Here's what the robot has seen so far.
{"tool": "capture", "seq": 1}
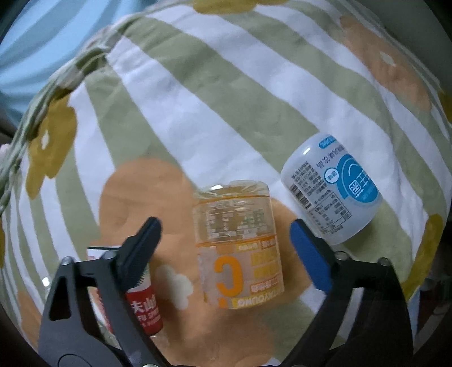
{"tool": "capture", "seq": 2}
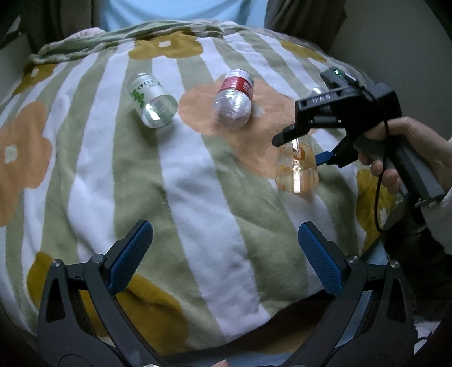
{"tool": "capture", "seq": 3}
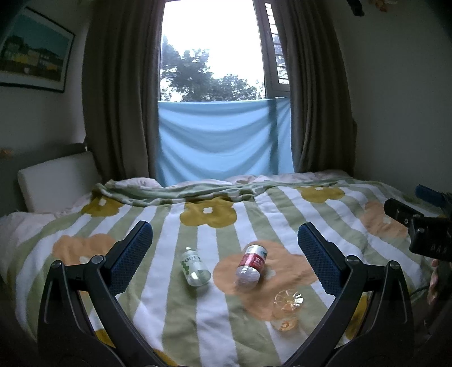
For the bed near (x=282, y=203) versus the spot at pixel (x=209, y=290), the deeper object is the bed near (x=282, y=203).
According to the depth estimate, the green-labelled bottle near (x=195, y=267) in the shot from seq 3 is 14.7 inches from the camera.
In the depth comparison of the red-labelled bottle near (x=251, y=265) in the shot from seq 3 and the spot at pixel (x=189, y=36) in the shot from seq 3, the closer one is the red-labelled bottle near (x=251, y=265) in the shot from seq 3.
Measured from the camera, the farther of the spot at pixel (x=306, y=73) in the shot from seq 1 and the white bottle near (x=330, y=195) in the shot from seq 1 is the spot at pixel (x=306, y=73) in the shot from seq 1.
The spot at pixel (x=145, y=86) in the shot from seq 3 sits 37.7 inches from the camera.
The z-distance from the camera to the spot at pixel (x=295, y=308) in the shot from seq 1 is 4.7 inches.
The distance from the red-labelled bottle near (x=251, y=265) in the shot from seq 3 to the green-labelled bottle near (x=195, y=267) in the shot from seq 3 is 5.3 inches.
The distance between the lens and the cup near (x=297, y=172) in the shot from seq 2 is 8.3 inches.
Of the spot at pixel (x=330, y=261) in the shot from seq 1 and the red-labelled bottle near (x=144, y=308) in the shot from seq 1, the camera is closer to the spot at pixel (x=330, y=261) in the shot from seq 1.
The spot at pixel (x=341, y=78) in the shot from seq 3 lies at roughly 40.9 inches from the camera.
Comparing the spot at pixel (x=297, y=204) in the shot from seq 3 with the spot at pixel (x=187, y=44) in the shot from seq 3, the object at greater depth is the spot at pixel (x=187, y=44) in the shot from seq 3.
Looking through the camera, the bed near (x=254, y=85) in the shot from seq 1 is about 7.8 inches away.
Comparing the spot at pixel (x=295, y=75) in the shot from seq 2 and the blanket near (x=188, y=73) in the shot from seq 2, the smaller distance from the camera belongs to the blanket near (x=188, y=73) in the shot from seq 2.
